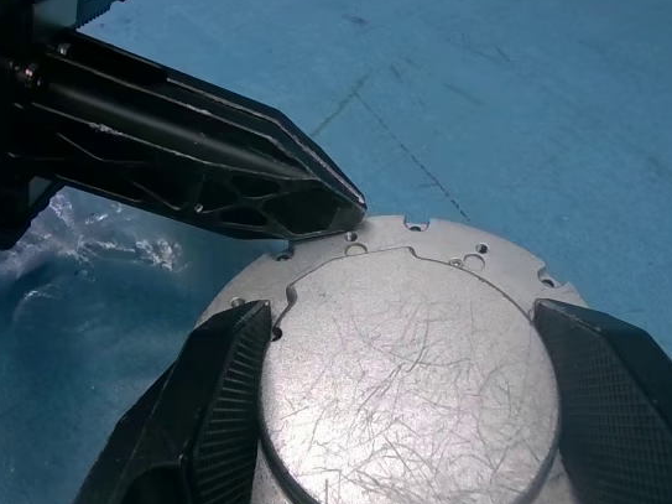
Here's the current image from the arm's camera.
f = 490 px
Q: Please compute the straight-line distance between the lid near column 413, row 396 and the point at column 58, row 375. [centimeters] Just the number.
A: 10.0
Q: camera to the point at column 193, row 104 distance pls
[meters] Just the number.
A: 0.101
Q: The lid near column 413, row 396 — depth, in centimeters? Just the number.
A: 8.8
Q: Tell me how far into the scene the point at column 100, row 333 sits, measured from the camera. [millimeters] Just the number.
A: 140
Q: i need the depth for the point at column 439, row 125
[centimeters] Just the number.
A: 20.6
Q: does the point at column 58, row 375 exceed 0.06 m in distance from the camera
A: Yes
